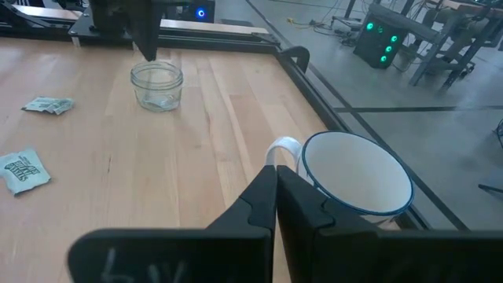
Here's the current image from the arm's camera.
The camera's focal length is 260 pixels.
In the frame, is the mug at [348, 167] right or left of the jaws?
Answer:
right
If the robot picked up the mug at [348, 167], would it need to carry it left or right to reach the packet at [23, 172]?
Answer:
left
